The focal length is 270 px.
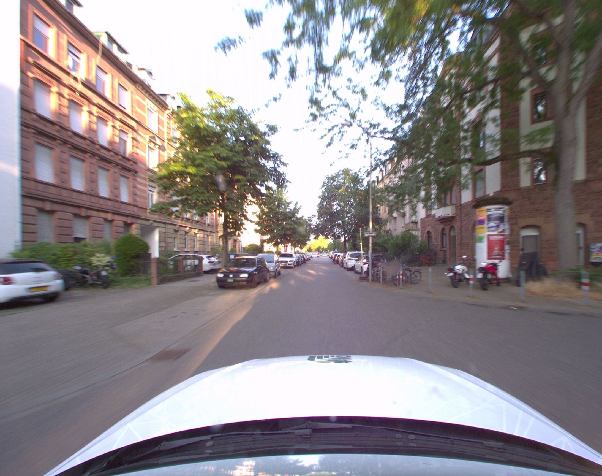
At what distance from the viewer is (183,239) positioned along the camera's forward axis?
3026 centimetres

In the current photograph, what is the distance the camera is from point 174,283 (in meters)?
14.5

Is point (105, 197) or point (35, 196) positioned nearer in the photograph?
point (35, 196)

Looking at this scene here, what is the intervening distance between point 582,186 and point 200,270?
2381cm

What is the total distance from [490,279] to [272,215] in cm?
2377

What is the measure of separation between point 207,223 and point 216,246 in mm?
3747

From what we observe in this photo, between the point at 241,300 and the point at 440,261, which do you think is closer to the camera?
the point at 241,300

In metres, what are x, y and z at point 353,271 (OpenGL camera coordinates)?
(4.45, -2.76, -21.81)

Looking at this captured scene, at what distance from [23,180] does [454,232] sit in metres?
29.5

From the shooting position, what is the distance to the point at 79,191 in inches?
724

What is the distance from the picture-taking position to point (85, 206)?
727 inches

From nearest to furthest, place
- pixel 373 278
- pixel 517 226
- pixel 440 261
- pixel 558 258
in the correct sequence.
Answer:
pixel 558 258, pixel 373 278, pixel 517 226, pixel 440 261

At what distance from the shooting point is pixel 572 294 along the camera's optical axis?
8.20 m

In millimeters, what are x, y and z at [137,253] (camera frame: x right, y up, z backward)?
(-8336, -856, -14627)

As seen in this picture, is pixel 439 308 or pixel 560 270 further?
pixel 560 270

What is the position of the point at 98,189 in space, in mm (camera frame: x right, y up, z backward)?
(-13715, 3208, -19954)

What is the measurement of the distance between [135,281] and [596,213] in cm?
2488

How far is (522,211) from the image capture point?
15656 millimetres

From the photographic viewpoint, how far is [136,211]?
2335cm

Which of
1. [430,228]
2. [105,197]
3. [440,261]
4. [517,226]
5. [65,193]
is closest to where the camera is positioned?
[517,226]

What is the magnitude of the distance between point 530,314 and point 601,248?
12.8m

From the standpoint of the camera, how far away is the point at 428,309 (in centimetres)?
694

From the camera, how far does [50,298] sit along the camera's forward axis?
968 cm
